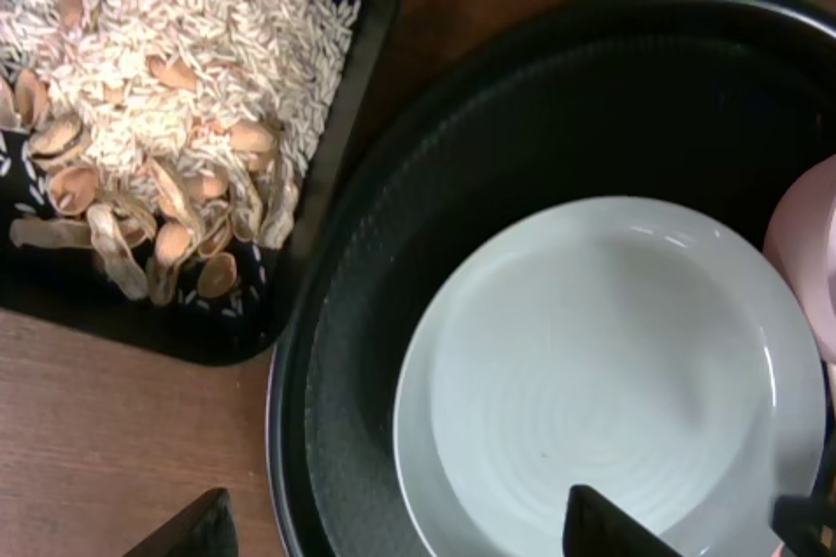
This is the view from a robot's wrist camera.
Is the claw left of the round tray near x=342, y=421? Nope
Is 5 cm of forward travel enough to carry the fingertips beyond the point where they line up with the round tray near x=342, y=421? Nope
